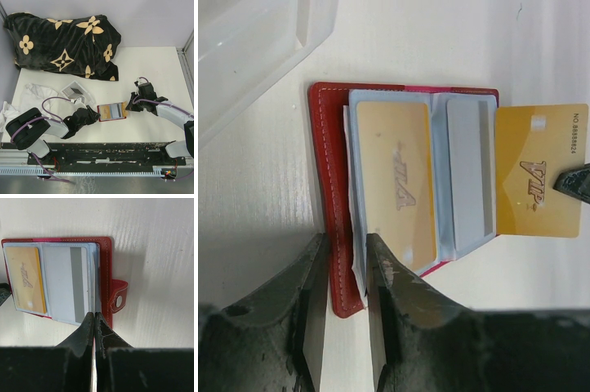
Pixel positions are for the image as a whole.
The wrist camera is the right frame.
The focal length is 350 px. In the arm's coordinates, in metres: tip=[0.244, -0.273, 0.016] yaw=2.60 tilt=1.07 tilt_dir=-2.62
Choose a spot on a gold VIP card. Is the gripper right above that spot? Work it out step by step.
Gold VIP card: pixel (534, 163)
Going straight down, the gripper lands at: (343, 240)
Error right in the picture ≈ 0.140 m
Error up in the picture ≈ 0.039 m
Picture right, in the arm's axes = (cos(yaw), sin(yaw)) = (cos(2.60), sin(2.60)) = (-0.857, 0.516)
Picture up, in the arm's axes = (-sin(yaw), cos(yaw)) = (-0.516, -0.857)
Move = error right · picture right + error up · picture up = 0.140 · (-0.857, 0.516) + 0.039 · (-0.516, -0.857) = (-0.140, 0.039) m
Goal = tip + move = (0.244, -0.273) + (-0.140, 0.039) = (0.104, -0.234) m
Length of the move = √((-0.140)² + 0.039²) = 0.145 m
Lined up (within 0.02 m)? 0.145 ≥ 0.02, so no
